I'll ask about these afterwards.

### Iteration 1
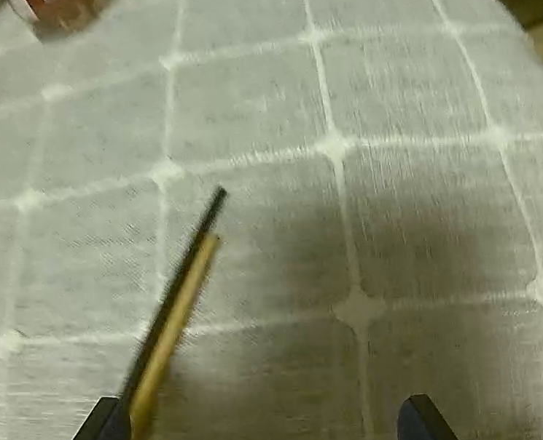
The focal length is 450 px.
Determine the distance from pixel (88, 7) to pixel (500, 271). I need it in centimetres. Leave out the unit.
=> 27.0
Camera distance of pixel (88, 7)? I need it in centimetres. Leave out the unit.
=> 24.6
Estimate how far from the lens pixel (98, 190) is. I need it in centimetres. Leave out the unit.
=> 18.9
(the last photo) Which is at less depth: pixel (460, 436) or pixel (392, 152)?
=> pixel (460, 436)

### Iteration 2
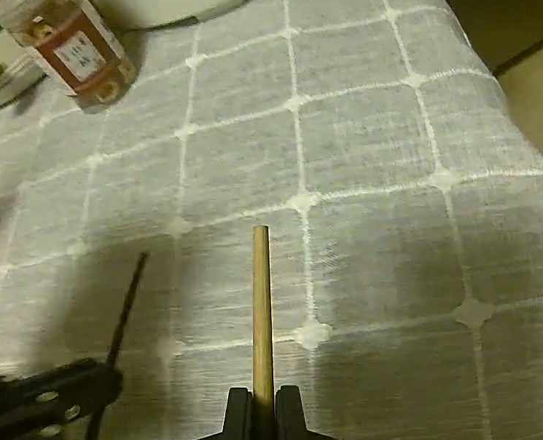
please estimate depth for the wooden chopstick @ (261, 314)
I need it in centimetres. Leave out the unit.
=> 13.5
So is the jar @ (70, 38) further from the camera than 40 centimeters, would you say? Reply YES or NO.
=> NO
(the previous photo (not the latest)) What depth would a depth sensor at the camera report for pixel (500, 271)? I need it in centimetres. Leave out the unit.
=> 14.6
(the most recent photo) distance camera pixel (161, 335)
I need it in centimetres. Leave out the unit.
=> 21.6
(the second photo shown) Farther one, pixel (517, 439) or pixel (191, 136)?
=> pixel (191, 136)
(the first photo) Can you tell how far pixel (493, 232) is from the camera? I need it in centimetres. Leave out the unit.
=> 15.4
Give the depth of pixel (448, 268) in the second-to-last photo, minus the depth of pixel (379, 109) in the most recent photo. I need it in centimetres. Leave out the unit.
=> -9.1
